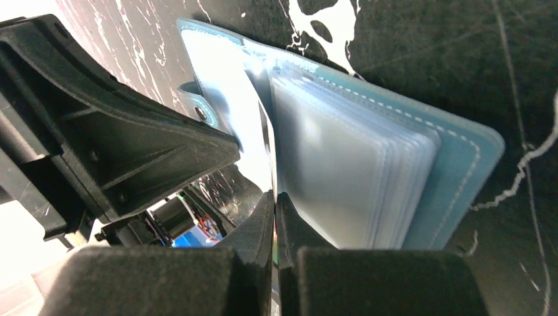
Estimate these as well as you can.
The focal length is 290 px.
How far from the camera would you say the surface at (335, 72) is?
I'd say 9.5 cm.

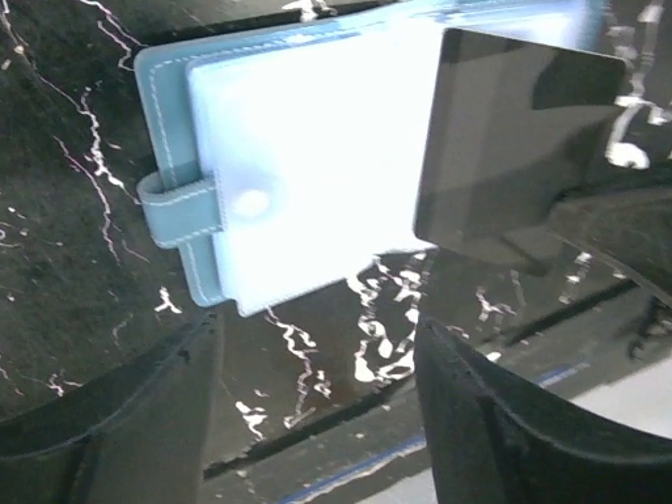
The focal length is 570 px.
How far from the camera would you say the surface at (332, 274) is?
I'd say 22.4 cm.

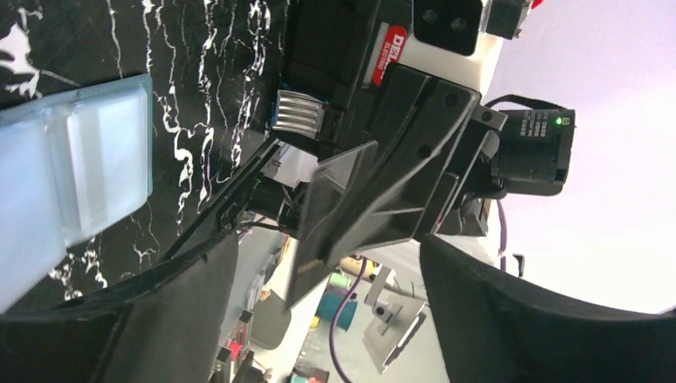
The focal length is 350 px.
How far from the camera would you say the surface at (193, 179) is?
I'd say 37.0 cm.

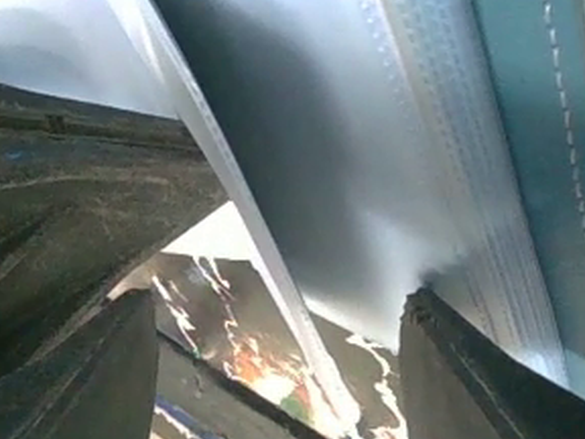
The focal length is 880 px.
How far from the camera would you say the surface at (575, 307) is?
I'd say 13.1 cm.

